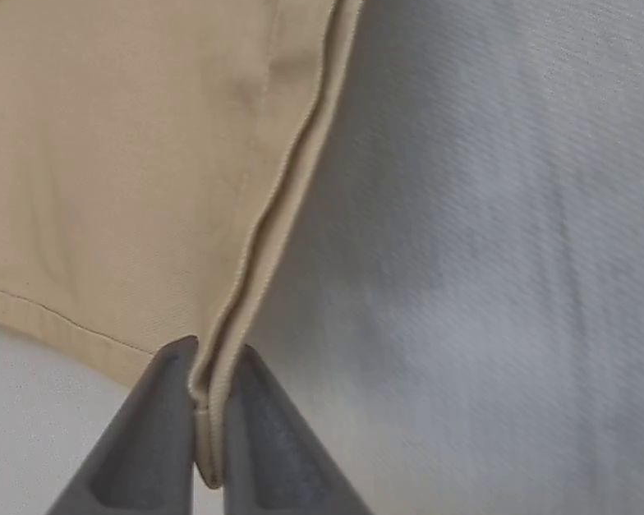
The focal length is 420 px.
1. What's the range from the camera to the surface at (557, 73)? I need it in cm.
around 8.9 cm
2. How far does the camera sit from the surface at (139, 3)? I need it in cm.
around 11.2 cm
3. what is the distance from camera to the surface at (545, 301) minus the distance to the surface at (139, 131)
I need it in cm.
around -2.1 cm
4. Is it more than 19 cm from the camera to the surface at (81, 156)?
nope
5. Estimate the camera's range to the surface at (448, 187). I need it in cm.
around 10.1 cm
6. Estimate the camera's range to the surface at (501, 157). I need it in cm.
around 9.6 cm
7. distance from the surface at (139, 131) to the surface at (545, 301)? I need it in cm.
around 11.9 cm
